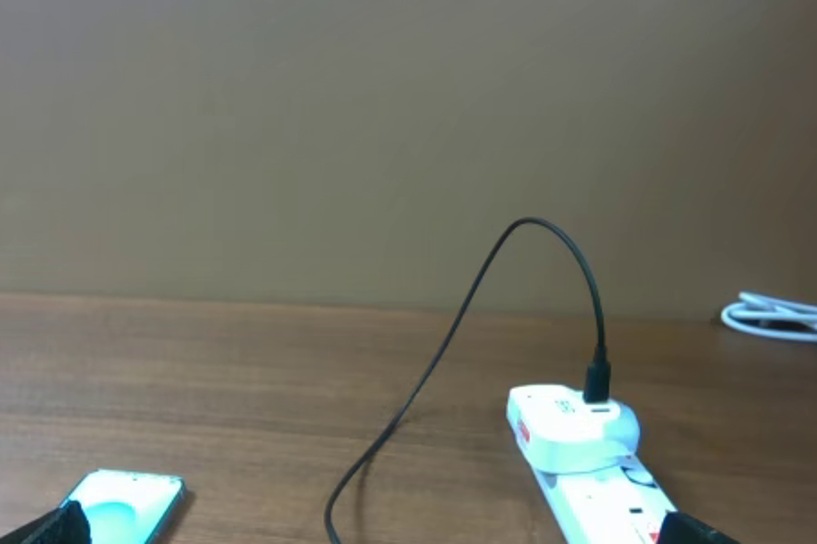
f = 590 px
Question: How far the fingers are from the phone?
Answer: Distance is 30.9 centimetres.

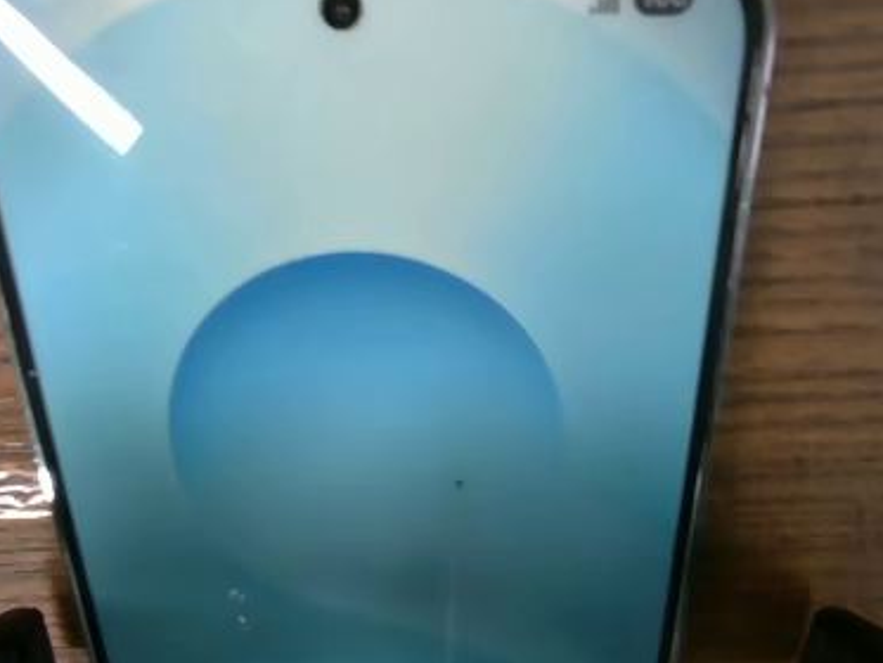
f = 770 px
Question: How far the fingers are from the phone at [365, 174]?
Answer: Distance is 5.8 centimetres.

